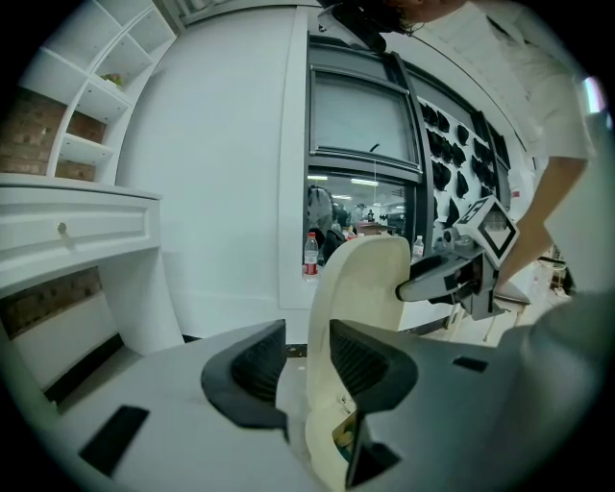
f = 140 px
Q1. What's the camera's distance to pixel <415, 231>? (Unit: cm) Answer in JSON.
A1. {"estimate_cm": 94.2}

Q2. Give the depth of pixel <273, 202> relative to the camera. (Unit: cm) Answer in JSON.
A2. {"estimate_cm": 51.8}

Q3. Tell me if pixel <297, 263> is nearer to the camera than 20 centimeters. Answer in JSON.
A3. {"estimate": false}

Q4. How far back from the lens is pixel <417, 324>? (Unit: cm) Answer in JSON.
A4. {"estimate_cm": 65.8}

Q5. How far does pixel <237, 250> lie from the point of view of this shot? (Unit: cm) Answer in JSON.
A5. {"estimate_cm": 53.5}

